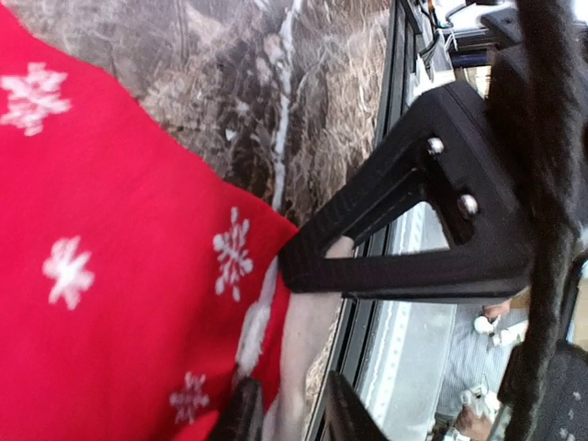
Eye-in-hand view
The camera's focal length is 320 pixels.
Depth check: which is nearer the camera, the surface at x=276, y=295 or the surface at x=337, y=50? the surface at x=276, y=295
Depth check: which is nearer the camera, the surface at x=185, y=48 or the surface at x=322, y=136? the surface at x=185, y=48
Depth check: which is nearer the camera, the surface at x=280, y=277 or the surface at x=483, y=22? the surface at x=483, y=22
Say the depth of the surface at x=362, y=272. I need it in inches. 3.5 in
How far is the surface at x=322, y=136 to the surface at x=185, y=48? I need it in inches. 3.0 in
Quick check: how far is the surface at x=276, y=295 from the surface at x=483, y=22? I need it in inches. 4.3 in
